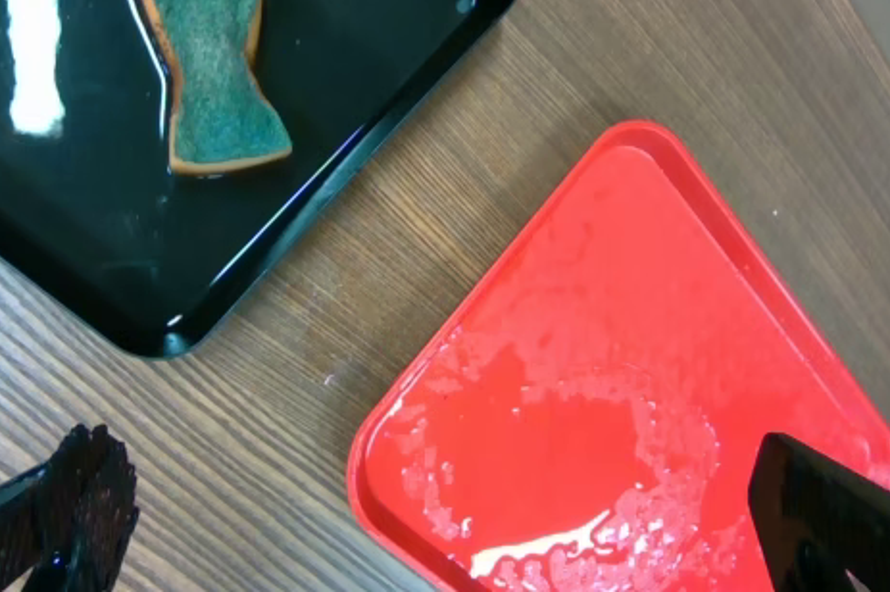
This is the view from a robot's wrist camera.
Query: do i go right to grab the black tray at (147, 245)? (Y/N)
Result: N.
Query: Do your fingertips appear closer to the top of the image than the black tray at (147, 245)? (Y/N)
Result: N.
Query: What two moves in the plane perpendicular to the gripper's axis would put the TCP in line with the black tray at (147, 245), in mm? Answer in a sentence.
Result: Move the gripper 138 millimetres to the left and 55 millimetres down.
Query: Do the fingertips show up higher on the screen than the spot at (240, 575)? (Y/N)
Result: Y.
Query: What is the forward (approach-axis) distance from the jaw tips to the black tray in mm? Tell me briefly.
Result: Estimated 191 millimetres.
